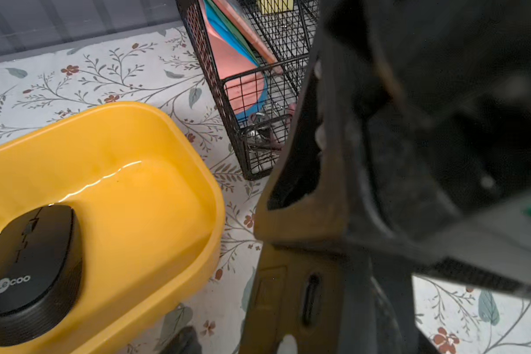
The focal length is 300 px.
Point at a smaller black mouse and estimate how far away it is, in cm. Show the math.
Position in the image: (31, 273)
Edges: (27, 212), (27, 340)
Size in the image = 340 - 212 = 128 px
Real size ≈ 9.2 cm
Depth = focal length · real size / size in the image = 300 · 9.2 / 128 = 21.6 cm
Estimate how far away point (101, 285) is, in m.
0.229
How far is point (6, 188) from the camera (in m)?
0.231
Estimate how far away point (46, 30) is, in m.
0.396
